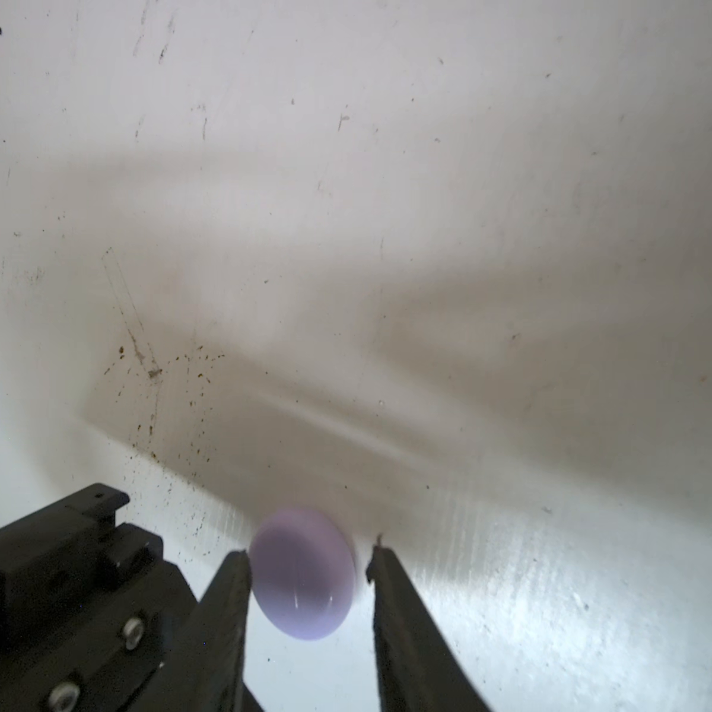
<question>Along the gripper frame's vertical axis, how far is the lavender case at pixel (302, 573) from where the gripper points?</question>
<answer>6.1 centimetres down</answer>
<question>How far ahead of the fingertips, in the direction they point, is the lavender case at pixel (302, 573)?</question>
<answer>4.3 centimetres</answer>
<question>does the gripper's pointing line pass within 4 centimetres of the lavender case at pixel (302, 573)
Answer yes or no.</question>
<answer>No</answer>
